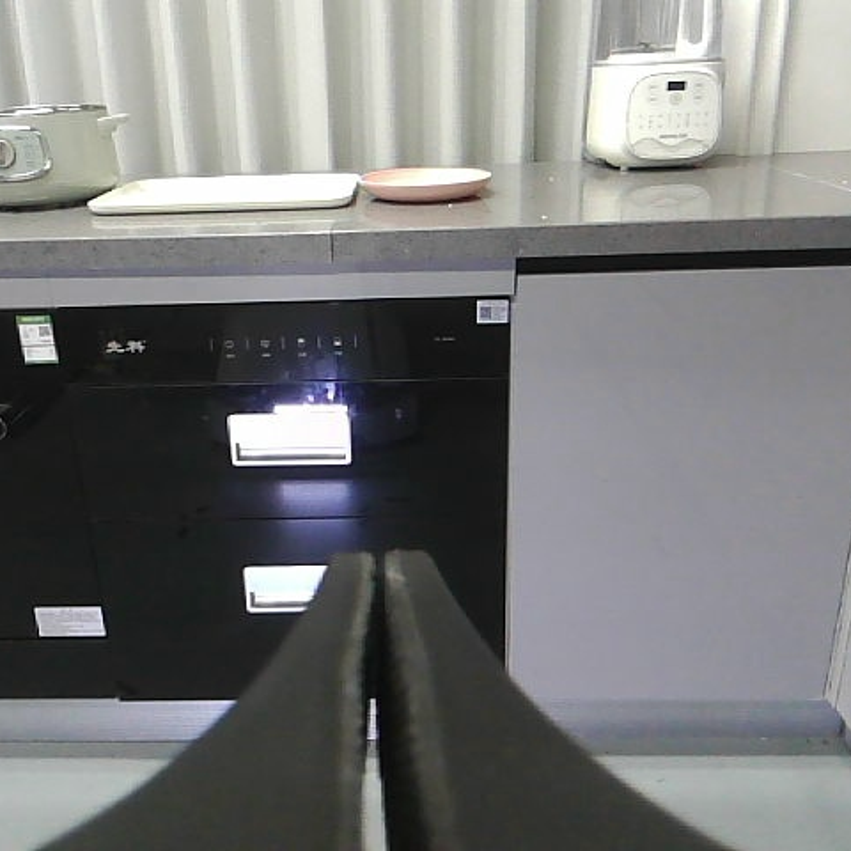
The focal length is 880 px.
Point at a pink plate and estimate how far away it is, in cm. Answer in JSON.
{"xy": [390, 187], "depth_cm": 121.8}
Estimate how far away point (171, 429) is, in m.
1.184
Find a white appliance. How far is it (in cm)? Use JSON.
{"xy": [655, 110], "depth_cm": 139.4}
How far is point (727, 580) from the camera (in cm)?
123.5
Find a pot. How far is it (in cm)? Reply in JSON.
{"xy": [36, 155], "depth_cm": 124.0}
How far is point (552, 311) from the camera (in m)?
1.097
